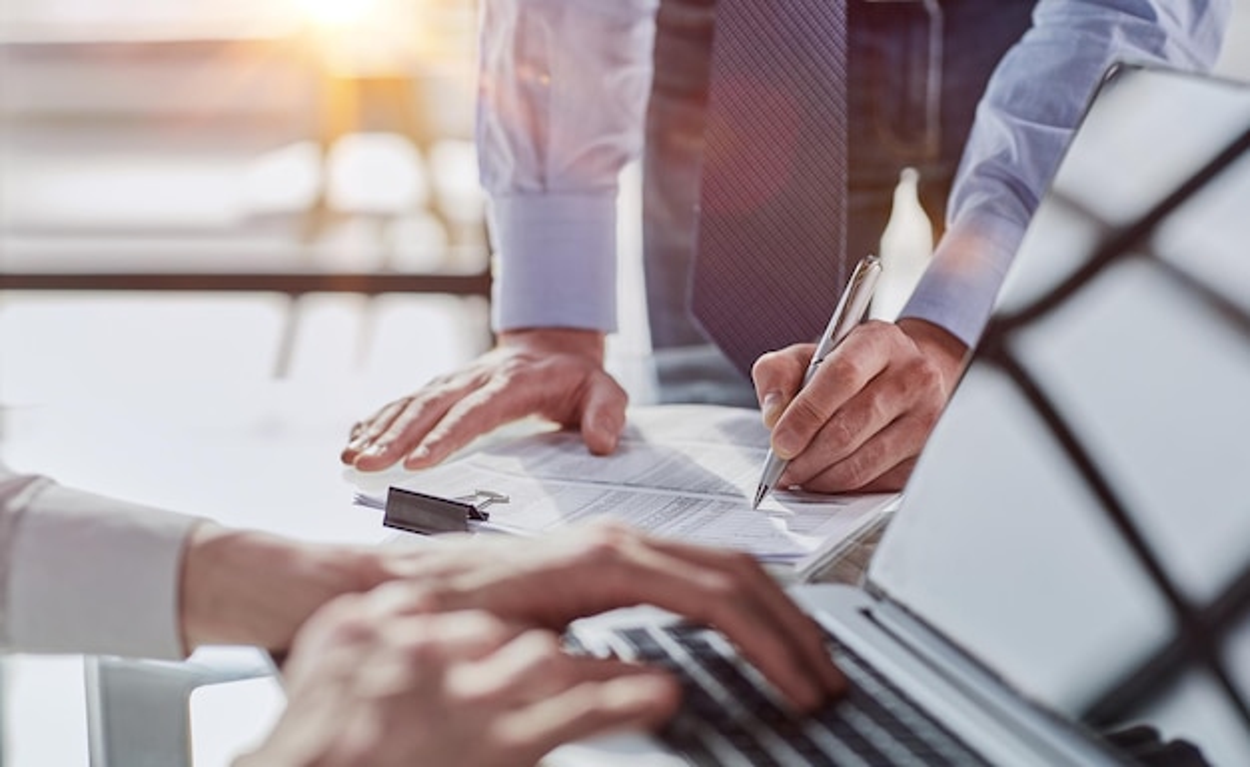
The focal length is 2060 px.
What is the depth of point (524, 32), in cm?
134.0
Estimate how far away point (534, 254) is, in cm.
133.5
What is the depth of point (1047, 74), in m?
1.18
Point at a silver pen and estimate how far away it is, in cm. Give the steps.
Pixel: (827, 344)
Endpoints: (753, 508), (875, 256)
Size in the image = sqrt((875 - 753)**2 + (508 - 256)**2) = 280 px
Actual size ~ 13.3 cm
Depth = focal length * actual size / size in the image = 2060 * 13.3 / 280 = 97.8 cm
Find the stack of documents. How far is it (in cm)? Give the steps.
Pixel: (657, 486)
Endpoints: (362, 494), (889, 506)
Size in the image = sqrt((889 - 362)**2 + (506 - 494)**2) = 527 px
Actual size ~ 25.7 cm
Depth = focal length * actual size / size in the image = 2060 * 25.7 / 527 = 100.5 cm
